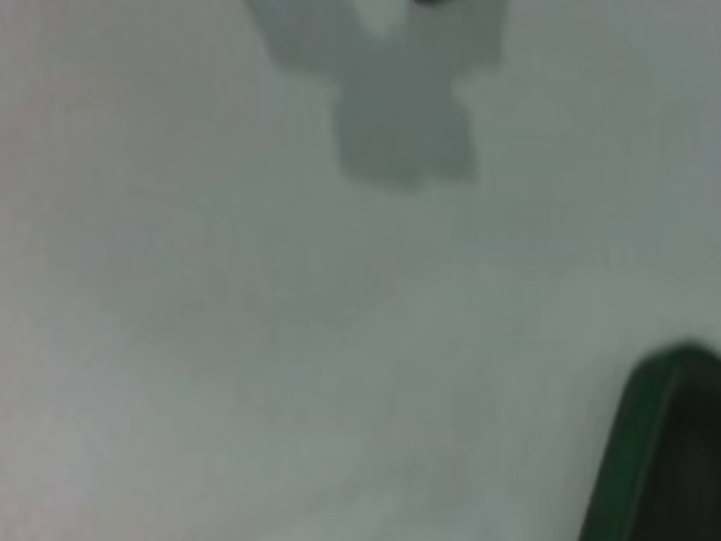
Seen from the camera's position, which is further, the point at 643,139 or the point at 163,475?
the point at 643,139

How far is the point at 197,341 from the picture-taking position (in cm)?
22.6

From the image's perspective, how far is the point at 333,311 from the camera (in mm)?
238

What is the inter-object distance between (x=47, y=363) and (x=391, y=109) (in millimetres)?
86

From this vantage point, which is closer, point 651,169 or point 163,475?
point 163,475

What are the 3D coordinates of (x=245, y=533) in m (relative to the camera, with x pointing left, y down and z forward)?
(0.021, 0.048, 0.221)

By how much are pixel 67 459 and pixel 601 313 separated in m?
0.116

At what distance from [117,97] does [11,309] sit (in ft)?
0.145

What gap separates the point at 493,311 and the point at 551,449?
0.103ft

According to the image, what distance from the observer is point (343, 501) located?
9.04 inches

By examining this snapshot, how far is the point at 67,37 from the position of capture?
0.230 metres

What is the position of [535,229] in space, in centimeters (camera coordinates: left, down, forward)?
(-3.8, -0.9, 26.0)

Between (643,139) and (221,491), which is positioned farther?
(643,139)

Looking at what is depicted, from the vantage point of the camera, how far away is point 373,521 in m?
0.231

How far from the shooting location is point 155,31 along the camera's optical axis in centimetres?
23.7

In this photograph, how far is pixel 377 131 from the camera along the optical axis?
25.0cm

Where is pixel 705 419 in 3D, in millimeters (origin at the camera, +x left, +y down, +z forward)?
(-73, 32, 252)

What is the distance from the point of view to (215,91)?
23.9 cm

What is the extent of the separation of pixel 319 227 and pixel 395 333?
26mm

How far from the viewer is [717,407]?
0.832 ft
